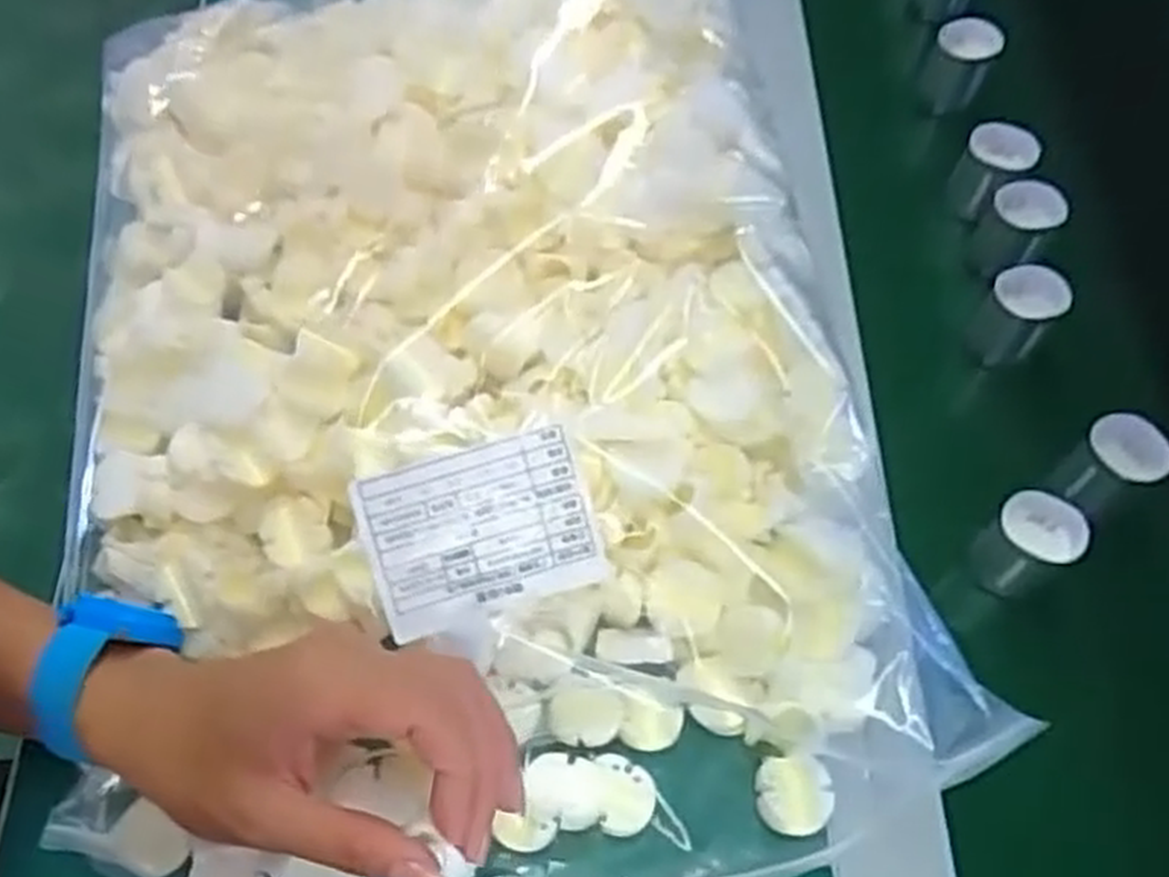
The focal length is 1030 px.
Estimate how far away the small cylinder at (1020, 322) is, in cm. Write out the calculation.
Endpoints: (1056, 270), (973, 356)
Actual span ≈ 5.3 cm
Span in the image = √((1056 - 973)² + (356 - 270)²) = 120 px
Depth = focal length · actual span / span in the image = 1030 · 5.3 / 120 = 45.5 cm
